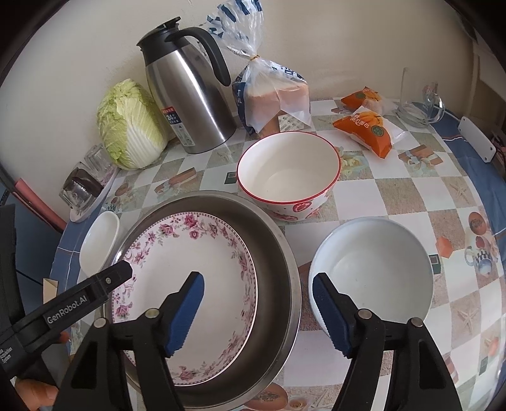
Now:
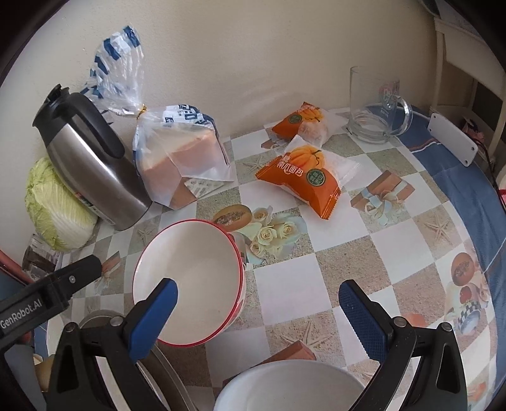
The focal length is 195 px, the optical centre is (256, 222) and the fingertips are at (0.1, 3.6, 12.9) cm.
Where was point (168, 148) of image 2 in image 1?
[275, 86]
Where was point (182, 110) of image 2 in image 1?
[282, 66]
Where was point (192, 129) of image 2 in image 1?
[292, 79]
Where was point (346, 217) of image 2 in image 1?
[395, 163]
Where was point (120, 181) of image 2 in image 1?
[209, 110]
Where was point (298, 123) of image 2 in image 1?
[362, 99]
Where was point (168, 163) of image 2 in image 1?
[274, 96]
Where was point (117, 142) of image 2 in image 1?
[227, 73]
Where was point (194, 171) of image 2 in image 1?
[289, 108]
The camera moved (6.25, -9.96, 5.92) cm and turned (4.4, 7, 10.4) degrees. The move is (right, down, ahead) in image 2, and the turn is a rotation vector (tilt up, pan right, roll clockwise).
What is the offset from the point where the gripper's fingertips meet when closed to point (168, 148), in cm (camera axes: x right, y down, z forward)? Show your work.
In image 1: (275, 86)
Lens distortion: too large to triangulate
Depth ≈ 19.2 cm
Right of the camera ≈ -10.0 cm
Down from the camera ≈ -8.4 cm
Offset = (right, down, depth) - fingertips = (-10.0, -8.4, 19.2) - (0.1, 3.6, 12.9) = (-10.1, -12.0, 6.3) cm
Between the fingers? no
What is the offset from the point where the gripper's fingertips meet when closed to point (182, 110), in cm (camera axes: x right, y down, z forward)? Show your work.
In image 1: (282, 66)
Lens distortion: too large to triangulate
Depth ≈ 20.8 cm
Right of the camera ≈ -9.6 cm
Down from the camera ≈ -14.5 cm
Offset = (right, down, depth) - fingertips = (-9.6, -14.5, 20.8) - (0.1, 3.6, 12.9) = (-9.7, -18.1, 7.9) cm
Between the fingers? no
